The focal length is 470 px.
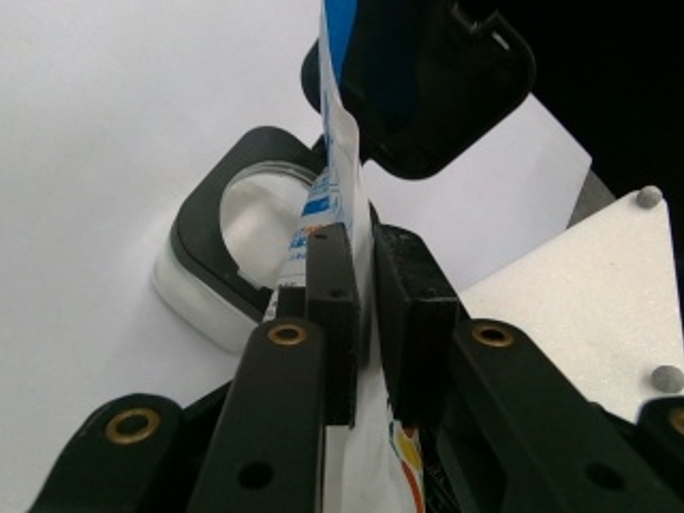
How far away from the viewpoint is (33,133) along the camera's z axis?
224 millimetres

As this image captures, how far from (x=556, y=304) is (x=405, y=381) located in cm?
6.2

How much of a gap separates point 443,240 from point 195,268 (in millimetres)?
212

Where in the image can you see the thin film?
(338, 137)

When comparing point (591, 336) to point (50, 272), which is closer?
point (591, 336)

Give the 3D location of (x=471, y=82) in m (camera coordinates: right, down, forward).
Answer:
(0.047, -0.064, 0.172)

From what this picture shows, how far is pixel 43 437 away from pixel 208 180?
0.132 meters

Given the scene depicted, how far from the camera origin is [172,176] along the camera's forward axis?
0.253 metres

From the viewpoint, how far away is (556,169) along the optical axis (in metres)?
0.428

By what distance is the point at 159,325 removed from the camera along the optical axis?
22.7 centimetres

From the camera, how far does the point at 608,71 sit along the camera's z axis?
0.826 metres

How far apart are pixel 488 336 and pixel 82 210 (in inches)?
8.54

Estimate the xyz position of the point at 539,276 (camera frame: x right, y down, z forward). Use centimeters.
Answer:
(5.2, 0.5, 12.7)

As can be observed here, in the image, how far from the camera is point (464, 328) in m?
0.078

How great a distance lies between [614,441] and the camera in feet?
0.180

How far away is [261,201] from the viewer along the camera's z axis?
188mm

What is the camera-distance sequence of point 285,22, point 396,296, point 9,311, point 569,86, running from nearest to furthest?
point 396,296
point 9,311
point 285,22
point 569,86

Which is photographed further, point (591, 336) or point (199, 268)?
point (199, 268)
